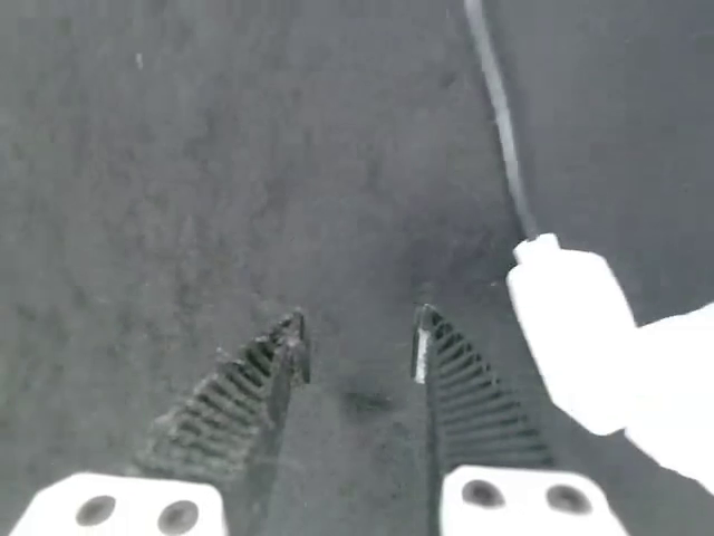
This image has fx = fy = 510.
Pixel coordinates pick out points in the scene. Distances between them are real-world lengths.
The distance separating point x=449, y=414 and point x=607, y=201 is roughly 10.2 cm.
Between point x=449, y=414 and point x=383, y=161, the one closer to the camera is point x=449, y=414.
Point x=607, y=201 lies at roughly 15.9 cm from the camera.
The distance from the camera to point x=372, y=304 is 15.9 cm.
